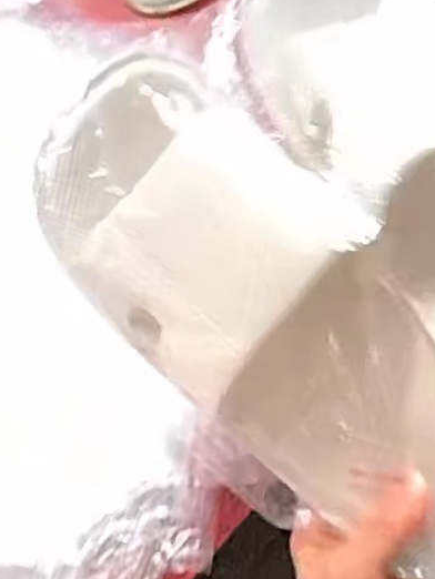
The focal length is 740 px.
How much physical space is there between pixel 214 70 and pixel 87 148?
0.229 ft

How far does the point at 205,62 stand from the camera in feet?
1.129

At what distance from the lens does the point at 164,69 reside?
1.110 ft

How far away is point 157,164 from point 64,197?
0.042 metres

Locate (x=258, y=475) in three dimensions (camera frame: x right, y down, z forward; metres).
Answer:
(0.019, 0.086, 0.345)

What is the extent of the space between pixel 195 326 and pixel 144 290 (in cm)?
2.7

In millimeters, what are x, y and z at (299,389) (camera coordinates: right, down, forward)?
(36, 44, 325)

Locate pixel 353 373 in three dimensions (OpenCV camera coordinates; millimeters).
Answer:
(61, 38, 330)

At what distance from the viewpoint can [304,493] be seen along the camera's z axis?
1.140 ft

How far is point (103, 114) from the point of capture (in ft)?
1.077

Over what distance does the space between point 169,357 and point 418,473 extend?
12.8 cm

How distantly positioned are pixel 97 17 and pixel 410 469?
15.63 inches

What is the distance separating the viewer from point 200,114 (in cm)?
32.9

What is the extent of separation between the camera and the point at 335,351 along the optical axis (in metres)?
0.321

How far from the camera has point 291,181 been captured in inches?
12.38

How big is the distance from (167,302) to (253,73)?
0.373ft

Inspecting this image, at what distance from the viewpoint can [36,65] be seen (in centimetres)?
51.3

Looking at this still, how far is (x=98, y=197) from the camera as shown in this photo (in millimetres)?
325
